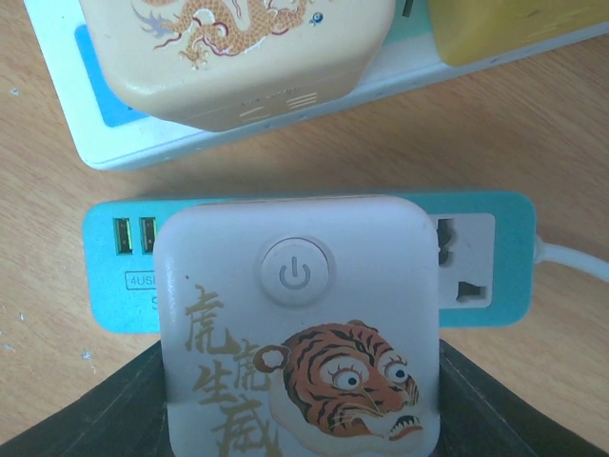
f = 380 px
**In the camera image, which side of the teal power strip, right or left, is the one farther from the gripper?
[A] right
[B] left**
B

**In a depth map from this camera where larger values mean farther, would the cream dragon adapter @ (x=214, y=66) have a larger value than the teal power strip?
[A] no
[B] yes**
A

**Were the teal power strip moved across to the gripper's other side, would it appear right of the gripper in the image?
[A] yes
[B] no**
A

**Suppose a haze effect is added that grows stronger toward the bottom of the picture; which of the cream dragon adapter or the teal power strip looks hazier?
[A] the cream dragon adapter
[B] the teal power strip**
B

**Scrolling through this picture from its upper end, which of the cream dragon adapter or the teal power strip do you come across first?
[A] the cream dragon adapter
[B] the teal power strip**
A

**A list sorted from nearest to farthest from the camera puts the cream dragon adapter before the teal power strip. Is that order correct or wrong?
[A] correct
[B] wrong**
A

